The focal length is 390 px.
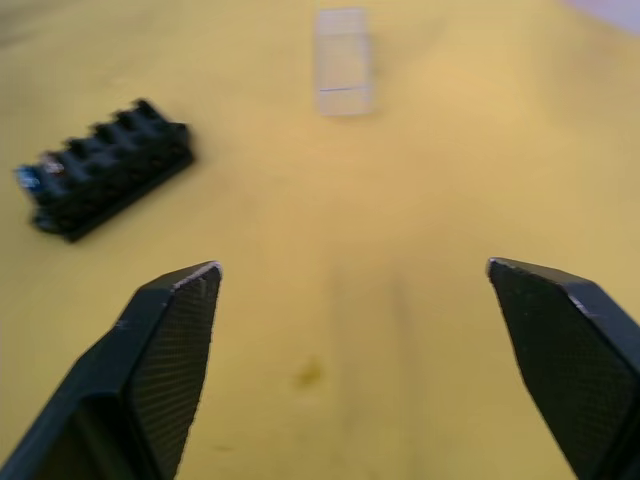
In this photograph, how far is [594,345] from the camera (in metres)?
0.064

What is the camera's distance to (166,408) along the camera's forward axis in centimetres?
6.7

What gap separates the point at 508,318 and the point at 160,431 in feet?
0.260

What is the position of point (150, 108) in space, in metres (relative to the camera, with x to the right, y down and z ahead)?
(-0.107, -0.083, 0.248)

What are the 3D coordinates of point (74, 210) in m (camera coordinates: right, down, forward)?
(-0.139, -0.017, 0.222)

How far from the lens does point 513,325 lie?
9.3 cm

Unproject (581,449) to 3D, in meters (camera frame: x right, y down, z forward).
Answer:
(0.045, 0.036, 0.069)

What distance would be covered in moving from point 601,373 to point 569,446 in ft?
0.061

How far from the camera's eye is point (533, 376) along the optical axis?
0.084 meters

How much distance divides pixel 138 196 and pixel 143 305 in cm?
19.5

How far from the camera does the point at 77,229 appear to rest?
227mm

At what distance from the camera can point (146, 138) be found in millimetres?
236

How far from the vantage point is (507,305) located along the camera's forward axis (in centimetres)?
9.7

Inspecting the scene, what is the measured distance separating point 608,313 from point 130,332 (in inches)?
3.11

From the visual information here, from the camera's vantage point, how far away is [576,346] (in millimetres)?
68

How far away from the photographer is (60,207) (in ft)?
0.706
